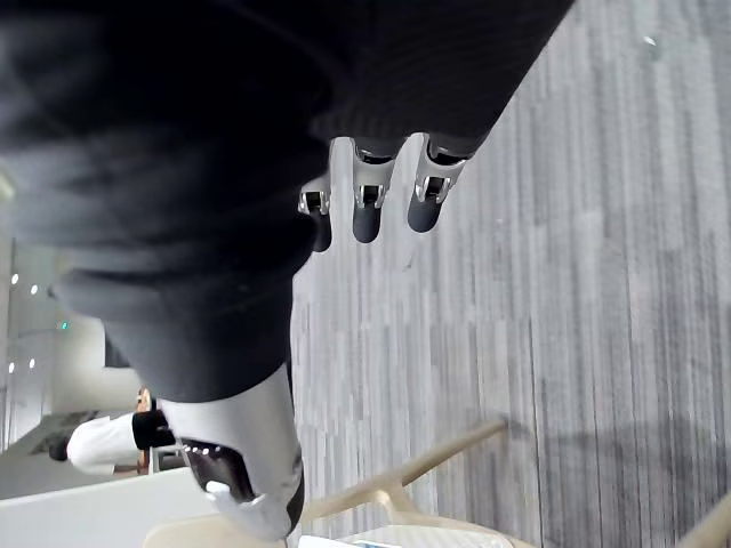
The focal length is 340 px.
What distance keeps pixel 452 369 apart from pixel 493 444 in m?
0.208

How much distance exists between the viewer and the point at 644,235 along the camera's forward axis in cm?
58.5

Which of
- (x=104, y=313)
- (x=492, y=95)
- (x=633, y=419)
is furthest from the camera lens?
(x=633, y=419)

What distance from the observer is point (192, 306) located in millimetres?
53

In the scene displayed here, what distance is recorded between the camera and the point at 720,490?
49.0 cm

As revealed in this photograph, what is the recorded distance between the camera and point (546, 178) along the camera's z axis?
0.733 meters

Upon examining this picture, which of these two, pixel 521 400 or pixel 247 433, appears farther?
pixel 521 400

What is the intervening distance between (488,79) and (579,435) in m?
0.796

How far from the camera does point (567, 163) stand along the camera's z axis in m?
0.697

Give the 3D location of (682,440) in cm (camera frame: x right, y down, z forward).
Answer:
(51.1, 23.9, 53.5)

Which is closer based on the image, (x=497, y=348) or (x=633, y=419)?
(x=633, y=419)

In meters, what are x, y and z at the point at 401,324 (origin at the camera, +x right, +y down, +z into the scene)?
(0.149, 0.123, 1.173)

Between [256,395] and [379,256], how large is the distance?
1251 millimetres

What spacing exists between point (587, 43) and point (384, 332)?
0.947 m

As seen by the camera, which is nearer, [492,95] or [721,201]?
[492,95]

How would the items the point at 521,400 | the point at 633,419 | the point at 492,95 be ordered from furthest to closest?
1. the point at 521,400
2. the point at 633,419
3. the point at 492,95

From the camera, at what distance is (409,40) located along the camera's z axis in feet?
0.182

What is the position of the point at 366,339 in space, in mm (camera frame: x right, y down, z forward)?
(34, 204, 1375)

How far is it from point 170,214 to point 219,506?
0.064 meters

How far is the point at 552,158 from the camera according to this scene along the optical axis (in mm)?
724

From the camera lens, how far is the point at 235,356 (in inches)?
2.39

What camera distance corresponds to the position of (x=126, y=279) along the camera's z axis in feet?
0.166
